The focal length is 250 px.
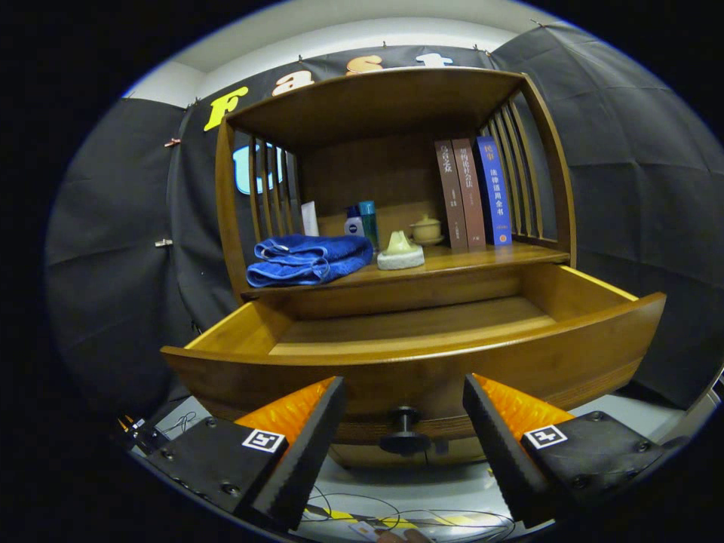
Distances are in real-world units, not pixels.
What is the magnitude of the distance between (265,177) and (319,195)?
22.0 centimetres

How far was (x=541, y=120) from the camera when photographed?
235mm

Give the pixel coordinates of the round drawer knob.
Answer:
[404, 431]

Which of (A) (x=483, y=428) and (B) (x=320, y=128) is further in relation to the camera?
(B) (x=320, y=128)

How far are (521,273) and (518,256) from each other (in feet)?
0.383

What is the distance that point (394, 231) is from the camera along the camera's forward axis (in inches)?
25.50

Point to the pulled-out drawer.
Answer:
(415, 355)

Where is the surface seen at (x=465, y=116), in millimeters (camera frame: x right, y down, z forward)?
(225, -438, 444)

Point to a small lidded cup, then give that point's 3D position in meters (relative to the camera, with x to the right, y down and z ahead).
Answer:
[427,228], at (0.144, -0.112, 0.536)

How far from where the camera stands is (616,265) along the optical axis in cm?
49.5

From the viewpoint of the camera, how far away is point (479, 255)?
36.4cm

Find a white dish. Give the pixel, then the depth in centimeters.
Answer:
[401, 253], 36.0 centimeters

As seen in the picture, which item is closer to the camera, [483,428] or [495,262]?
[483,428]

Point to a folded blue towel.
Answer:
[308, 259]

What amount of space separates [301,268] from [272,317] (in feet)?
0.471

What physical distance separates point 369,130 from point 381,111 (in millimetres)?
112

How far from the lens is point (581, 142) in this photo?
503 millimetres

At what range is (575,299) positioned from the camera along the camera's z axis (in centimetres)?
24.0

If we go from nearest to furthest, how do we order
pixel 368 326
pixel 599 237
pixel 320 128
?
pixel 368 326
pixel 320 128
pixel 599 237

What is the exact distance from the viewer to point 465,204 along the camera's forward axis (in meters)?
0.449

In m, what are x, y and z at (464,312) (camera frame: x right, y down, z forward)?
(0.180, 0.083, 0.403)

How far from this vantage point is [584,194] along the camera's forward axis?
0.573 m
